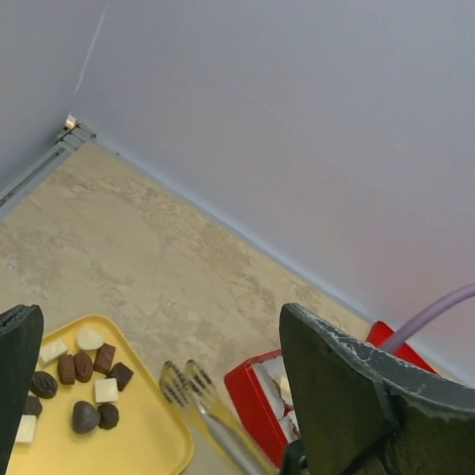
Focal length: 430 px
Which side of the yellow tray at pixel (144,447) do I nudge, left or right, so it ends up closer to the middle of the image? left
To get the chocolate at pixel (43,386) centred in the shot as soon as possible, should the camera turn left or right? left
